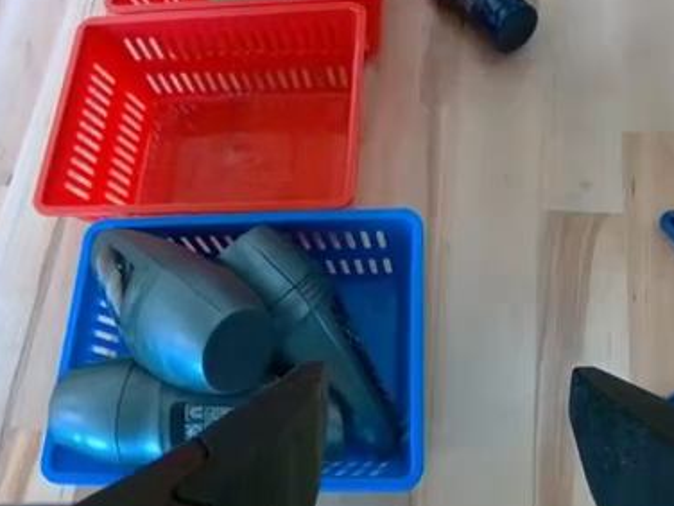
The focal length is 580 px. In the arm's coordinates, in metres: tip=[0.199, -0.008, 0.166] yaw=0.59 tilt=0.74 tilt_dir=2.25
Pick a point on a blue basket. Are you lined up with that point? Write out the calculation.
Blue basket: pixel (355, 244)
Where the gripper would land if lowered vertically: (450, 473)
Gap right in the picture: about -0.042 m
Gap up in the picture: about 0.101 m
Picture right, in the arm's axes = (cos(yaw), sin(yaw)) = (cos(0.59), sin(0.59)) = (0.831, 0.556)
Picture up, in the arm's axes = (-sin(yaw), cos(yaw)) = (-0.556, 0.831)
Move = gap right * picture right + gap up * picture up = -0.042 * (0.831, 0.556) + 0.101 * (-0.556, 0.831) = (-0.091, 0.061) m
Goal = tip + move = (0.199, -0.008) + (-0.091, 0.061) = (0.108, 0.053) m
Distance to move = sqrt((-0.091)^2 + 0.061^2) = 0.110 m
Lined up (within 0.02 m)? 0.110 >= 0.02, so no
